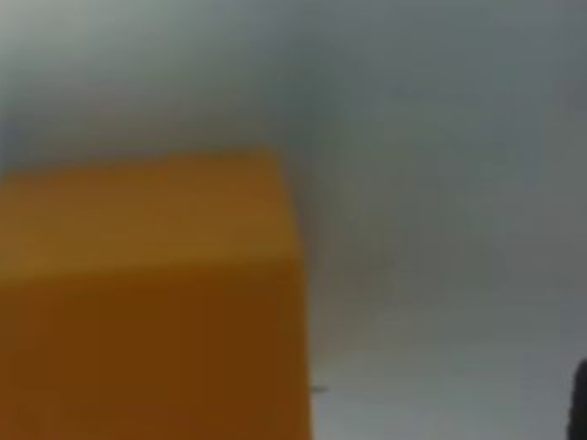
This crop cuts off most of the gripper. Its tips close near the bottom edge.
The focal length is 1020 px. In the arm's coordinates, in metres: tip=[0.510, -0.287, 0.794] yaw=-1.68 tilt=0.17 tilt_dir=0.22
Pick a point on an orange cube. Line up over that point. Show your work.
Orange cube: at (137, 348)
Going straight down, the gripper lands at: (193, 418)
Error right in the image: about -0.007 m
Error up in the image: about 0.008 m
Image right, in the arm's axes = (cos(yaw), sin(yaw)) = (cos(-1.68), sin(-1.68)) = (-0.109, -0.994)
Image up, in the arm's axes = (-sin(yaw), cos(yaw)) = (0.994, -0.109)
Move = error right * image right + error up * image up = -0.007 * (-0.109, -0.994) + 0.008 * (0.994, -0.109) = (0.009, 0.006) m
Target = tip + move = (0.510, -0.287) + (0.009, 0.006) = (0.519, -0.281) m
Length of the move = sqrt(0.009^2 + 0.006^2) = 0.011 m
Lined up already (within 0.02 m)? 0.011 < 0.02, so yes
